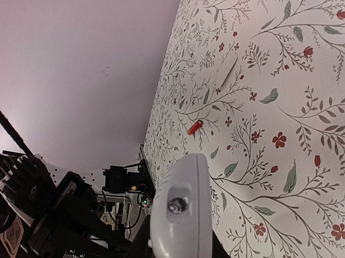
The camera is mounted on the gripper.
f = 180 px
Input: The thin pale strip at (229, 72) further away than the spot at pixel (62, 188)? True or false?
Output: true
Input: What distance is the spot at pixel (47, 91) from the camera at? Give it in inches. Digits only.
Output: 23.7
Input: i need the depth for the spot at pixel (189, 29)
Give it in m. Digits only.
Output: 0.447
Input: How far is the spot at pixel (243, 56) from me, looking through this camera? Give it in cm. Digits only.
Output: 23.1
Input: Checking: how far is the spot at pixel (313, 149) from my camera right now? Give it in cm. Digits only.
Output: 12.4
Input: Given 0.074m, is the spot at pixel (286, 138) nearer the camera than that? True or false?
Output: false
